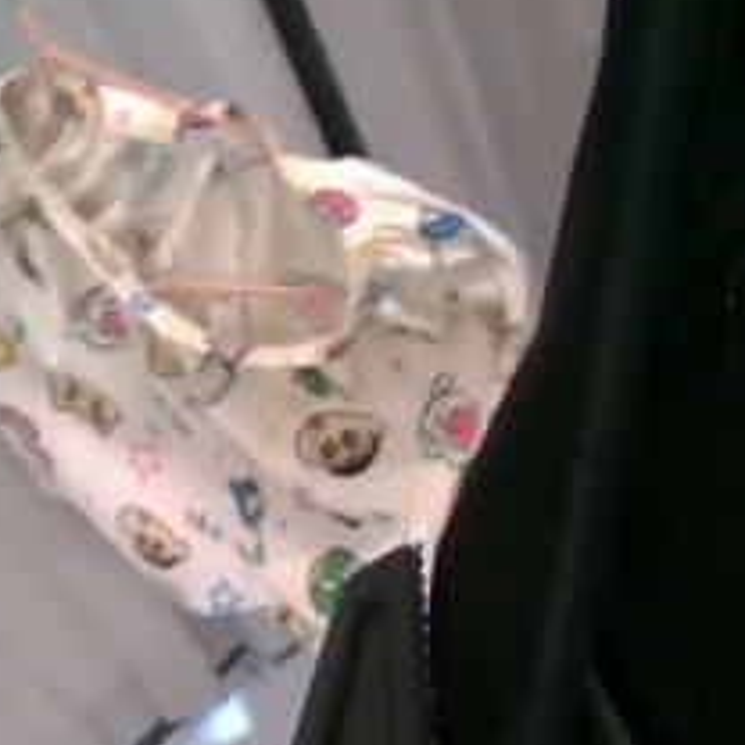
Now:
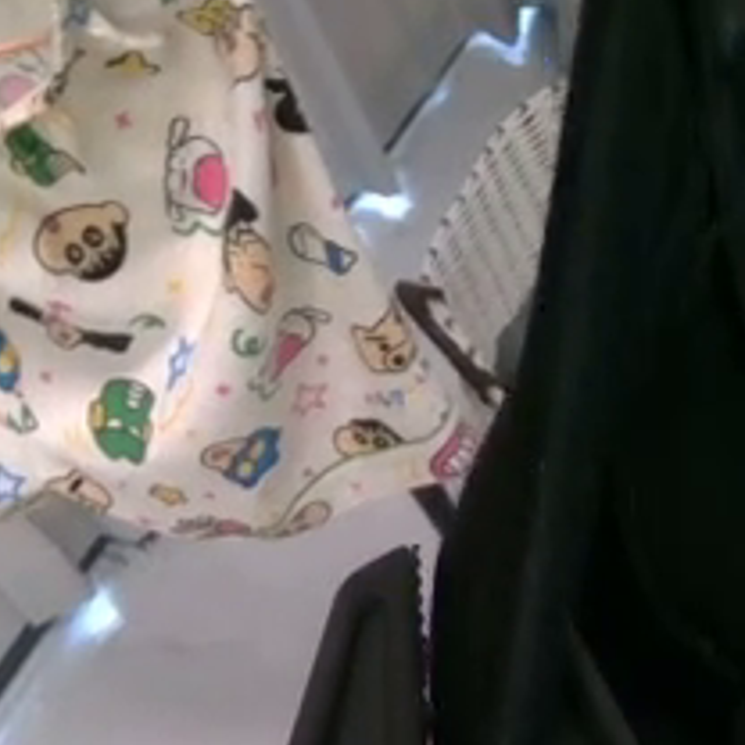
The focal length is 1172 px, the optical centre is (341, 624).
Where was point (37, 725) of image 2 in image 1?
out of view
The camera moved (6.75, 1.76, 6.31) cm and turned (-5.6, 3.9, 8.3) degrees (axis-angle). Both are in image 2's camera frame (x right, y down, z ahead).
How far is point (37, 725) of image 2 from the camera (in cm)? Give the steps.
Match in image 1: out of view, so can't triangulate
Depth by eye ≈ 158.6 cm
